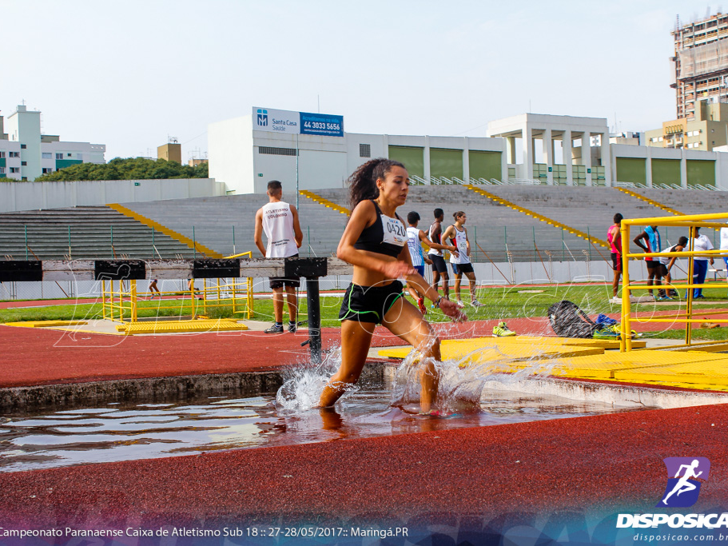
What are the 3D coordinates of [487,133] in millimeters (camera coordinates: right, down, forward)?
(11816, -13266, 69421)

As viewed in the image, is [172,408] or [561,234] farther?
[561,234]

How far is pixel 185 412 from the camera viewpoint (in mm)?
4929

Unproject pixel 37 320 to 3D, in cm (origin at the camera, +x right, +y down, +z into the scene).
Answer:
(-632, 93, 1403)

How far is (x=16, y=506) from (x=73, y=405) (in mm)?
3037

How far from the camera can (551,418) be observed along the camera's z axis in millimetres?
4360

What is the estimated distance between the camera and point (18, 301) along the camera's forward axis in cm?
2514

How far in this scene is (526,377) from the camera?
561 cm

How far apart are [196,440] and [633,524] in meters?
2.43

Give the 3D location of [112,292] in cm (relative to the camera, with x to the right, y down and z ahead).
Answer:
(-456, 36, 1315)

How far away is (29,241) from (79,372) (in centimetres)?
2777

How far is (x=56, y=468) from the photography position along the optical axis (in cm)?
290

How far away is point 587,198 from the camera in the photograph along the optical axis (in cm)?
5619

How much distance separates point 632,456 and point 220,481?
1.67 m

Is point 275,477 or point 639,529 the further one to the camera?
point 275,477

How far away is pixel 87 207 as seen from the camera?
39.4 m

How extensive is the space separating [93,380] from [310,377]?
168 cm

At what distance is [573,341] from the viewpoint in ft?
23.6

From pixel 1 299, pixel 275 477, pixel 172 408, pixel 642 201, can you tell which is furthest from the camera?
pixel 642 201

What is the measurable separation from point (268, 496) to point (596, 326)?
6.99m

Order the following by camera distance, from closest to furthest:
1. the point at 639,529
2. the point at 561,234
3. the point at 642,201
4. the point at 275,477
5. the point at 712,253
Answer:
the point at 639,529 < the point at 275,477 < the point at 712,253 < the point at 561,234 < the point at 642,201

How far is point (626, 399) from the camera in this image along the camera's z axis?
4792 mm
